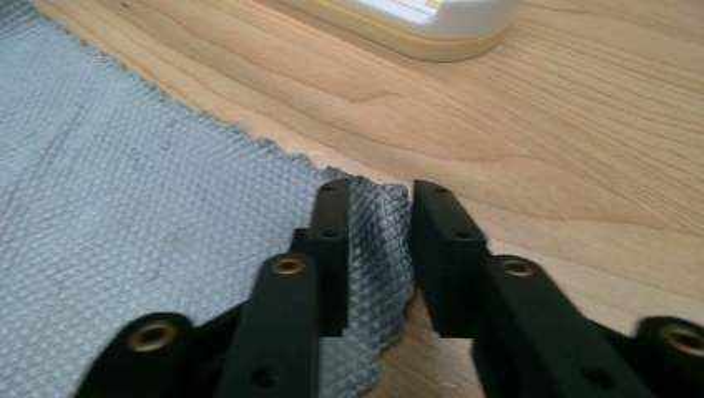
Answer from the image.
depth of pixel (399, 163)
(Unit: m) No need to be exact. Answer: Roughly 0.13 metres.
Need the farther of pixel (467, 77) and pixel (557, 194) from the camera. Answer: My answer is pixel (467, 77).
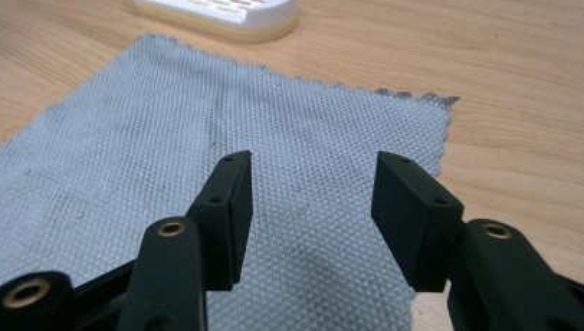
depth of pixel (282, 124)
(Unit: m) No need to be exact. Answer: Roughly 0.19 metres.
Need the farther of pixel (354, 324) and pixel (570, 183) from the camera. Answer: My answer is pixel (570, 183).
